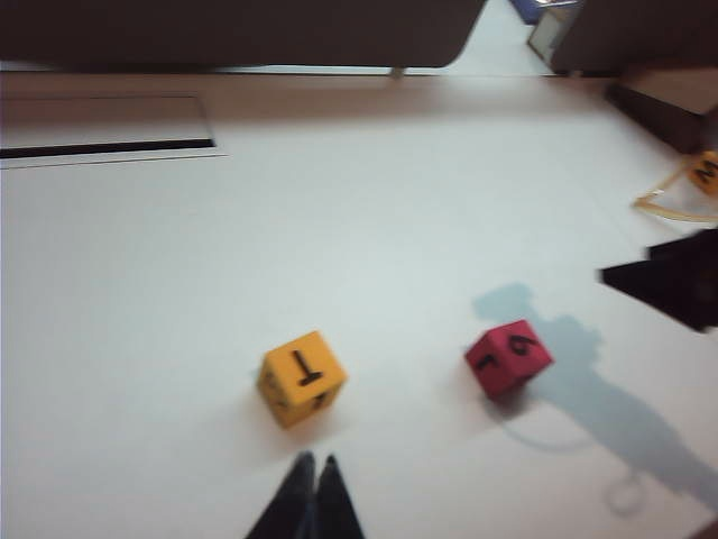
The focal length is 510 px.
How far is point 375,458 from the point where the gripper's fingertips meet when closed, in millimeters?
356

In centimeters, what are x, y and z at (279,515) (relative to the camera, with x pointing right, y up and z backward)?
(-1.4, -3.8, -8.0)

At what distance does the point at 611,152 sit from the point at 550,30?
30.1 cm

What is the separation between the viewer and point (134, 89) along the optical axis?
0.627 meters

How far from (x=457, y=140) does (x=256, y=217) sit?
0.352 meters

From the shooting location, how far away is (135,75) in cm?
64.3

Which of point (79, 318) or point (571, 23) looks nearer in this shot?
point (79, 318)

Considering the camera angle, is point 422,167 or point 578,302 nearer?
point 578,302

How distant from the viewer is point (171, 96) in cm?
63.8

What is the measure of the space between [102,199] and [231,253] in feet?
0.455

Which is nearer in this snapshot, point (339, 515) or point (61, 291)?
point (339, 515)

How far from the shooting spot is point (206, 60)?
650 millimetres

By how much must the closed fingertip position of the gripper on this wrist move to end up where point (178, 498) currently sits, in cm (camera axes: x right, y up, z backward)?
(-12.8, -12.6, -27.6)

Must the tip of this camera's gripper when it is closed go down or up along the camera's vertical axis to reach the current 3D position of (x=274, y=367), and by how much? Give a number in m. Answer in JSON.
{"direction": "down", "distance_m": 0.038}

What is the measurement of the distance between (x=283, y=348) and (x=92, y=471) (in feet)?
0.518

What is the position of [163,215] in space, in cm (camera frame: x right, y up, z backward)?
(-21.0, 5.7, -52.3)

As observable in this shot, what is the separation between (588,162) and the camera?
0.824m

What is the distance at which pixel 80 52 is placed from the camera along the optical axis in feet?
1.907

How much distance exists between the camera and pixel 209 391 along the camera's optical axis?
0.424 m

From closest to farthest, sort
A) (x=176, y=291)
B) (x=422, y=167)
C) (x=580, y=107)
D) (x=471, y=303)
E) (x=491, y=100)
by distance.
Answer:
(x=176, y=291) → (x=471, y=303) → (x=422, y=167) → (x=491, y=100) → (x=580, y=107)

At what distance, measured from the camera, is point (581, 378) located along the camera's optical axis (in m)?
0.544

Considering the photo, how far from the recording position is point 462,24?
757 millimetres

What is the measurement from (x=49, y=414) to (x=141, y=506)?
0.099 metres

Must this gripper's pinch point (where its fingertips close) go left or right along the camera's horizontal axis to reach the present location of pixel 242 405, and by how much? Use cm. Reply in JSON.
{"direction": "left", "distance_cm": 9.5}

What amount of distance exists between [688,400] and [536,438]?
21.4 centimetres

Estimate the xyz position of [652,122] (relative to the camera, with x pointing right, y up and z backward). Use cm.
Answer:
(52.8, 27.5, -95.4)

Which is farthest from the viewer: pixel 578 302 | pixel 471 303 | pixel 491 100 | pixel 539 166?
pixel 491 100
